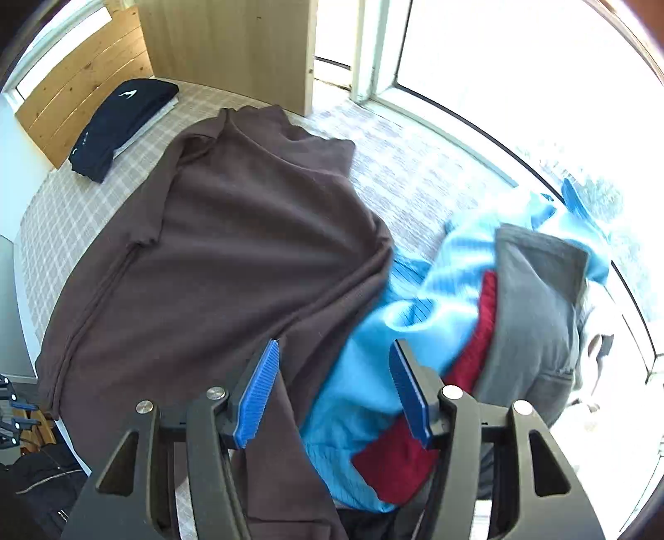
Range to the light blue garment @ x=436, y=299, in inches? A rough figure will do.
7
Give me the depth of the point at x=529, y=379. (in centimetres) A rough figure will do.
13
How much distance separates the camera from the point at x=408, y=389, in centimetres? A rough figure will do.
9
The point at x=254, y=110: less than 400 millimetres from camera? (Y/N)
Y.
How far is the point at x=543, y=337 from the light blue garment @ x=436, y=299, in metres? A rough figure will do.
0.10
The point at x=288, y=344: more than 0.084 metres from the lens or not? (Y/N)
Y.
